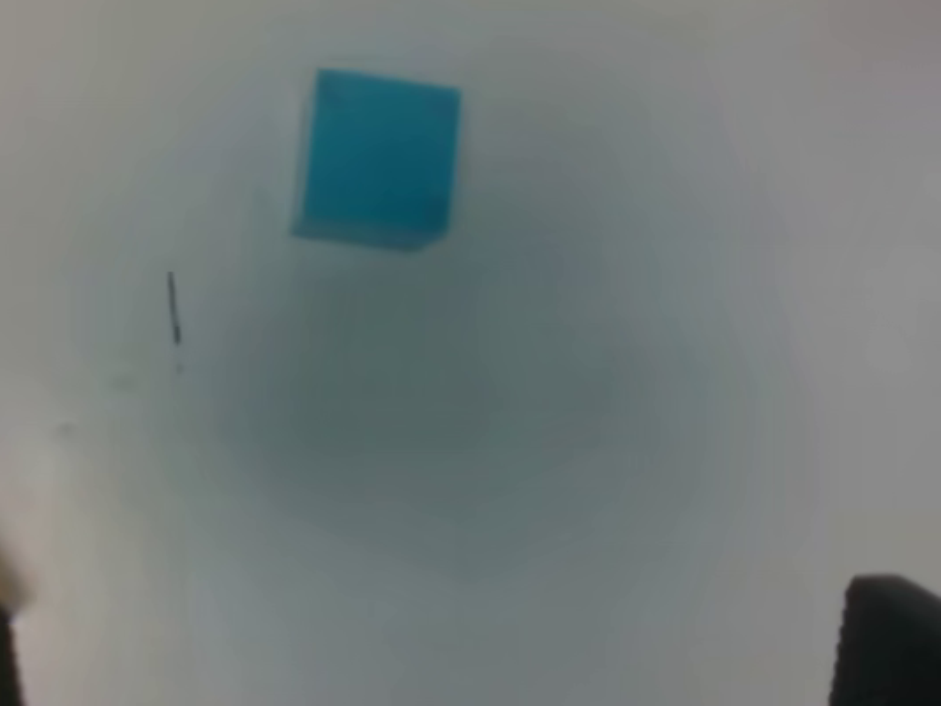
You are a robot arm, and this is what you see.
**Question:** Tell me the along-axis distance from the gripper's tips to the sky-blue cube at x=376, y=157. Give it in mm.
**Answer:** About 190 millimetres.

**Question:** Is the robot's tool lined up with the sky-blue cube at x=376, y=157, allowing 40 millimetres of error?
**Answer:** Yes.

